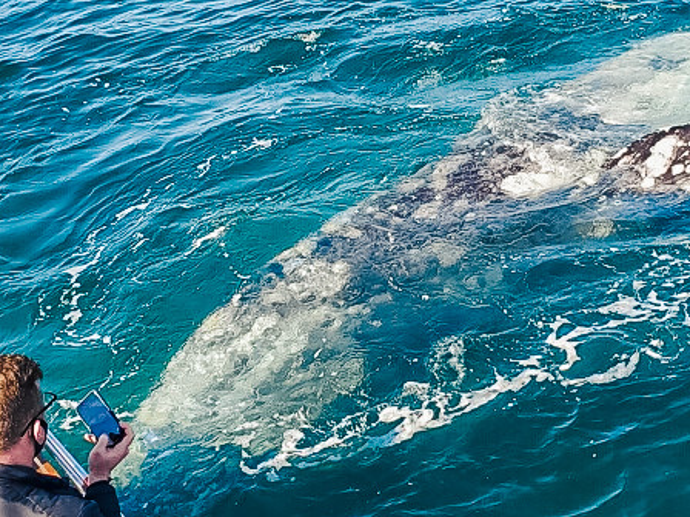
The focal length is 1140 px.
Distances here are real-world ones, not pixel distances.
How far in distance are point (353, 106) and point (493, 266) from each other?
4.69m

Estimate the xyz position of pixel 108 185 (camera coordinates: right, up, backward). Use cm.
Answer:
(-299, 93, -1476)

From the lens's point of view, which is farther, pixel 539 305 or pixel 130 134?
pixel 130 134

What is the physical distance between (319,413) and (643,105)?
22.5 feet

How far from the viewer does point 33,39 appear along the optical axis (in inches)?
776

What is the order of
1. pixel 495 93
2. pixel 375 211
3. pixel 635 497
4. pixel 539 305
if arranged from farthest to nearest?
pixel 495 93 > pixel 375 211 > pixel 539 305 > pixel 635 497

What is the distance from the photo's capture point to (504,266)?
38.1 feet

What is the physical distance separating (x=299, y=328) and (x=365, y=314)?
0.66 m

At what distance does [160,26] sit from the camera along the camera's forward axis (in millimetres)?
19218

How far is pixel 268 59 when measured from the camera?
56.9 ft

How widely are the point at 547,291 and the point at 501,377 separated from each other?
1399mm

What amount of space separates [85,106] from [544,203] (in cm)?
761

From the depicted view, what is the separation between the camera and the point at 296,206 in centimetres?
1356

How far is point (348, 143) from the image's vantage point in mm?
14745

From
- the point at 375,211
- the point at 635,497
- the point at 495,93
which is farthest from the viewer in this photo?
the point at 495,93

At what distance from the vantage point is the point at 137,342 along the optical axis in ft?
38.4

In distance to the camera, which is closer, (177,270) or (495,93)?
(177,270)

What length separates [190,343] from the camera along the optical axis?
11.5m

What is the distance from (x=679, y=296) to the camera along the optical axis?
34.6 feet

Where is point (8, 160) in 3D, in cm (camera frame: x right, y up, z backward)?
(-457, 134, -1596)

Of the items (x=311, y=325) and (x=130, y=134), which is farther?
(x=130, y=134)

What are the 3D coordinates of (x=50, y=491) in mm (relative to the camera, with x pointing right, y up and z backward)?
(-1386, -1100, -5556)

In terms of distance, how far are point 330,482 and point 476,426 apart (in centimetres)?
130
